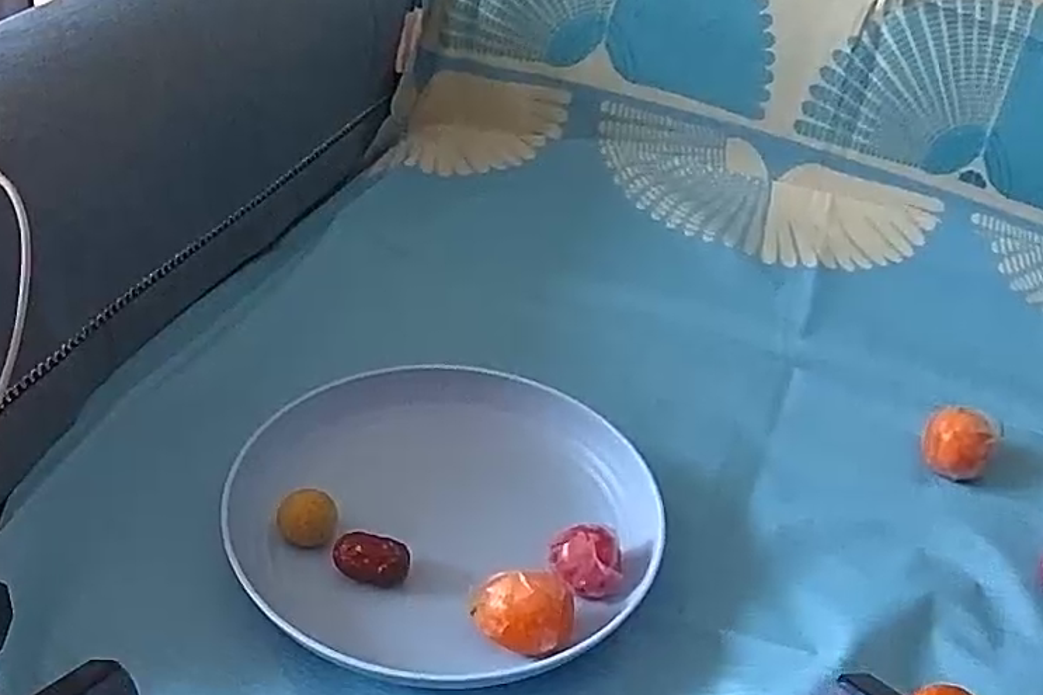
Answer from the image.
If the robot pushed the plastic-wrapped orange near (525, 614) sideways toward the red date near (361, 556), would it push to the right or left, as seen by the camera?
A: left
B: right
A
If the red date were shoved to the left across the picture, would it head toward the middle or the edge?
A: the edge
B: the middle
A
